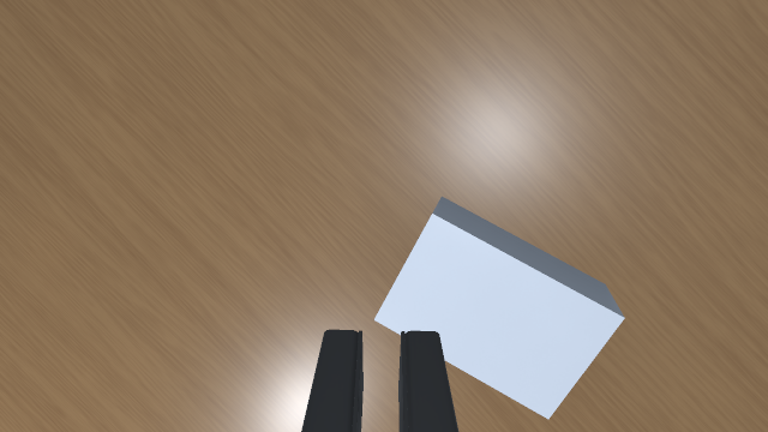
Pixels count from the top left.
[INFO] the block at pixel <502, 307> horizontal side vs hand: right
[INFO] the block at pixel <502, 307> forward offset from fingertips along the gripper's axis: 5.1 cm
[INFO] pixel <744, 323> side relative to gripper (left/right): right
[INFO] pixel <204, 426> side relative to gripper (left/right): left
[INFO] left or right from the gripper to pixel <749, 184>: right
